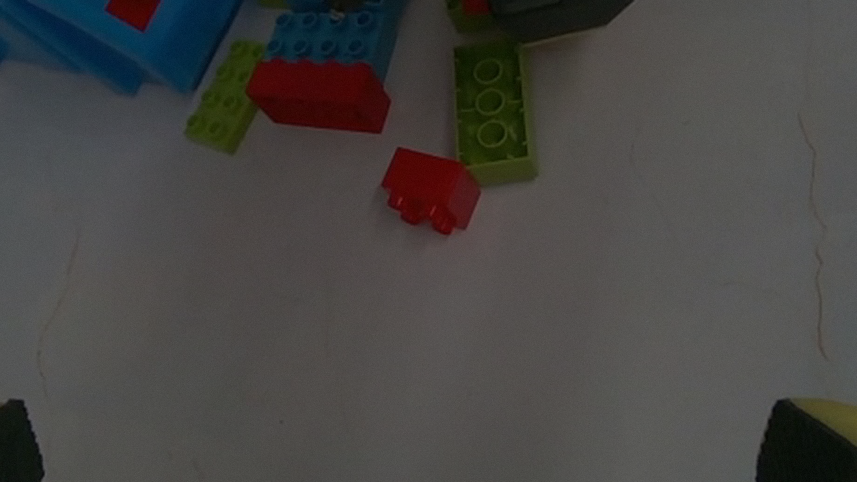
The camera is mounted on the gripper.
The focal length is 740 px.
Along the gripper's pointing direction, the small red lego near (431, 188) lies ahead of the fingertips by 20 centimetres.
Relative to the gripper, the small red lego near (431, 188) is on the right.
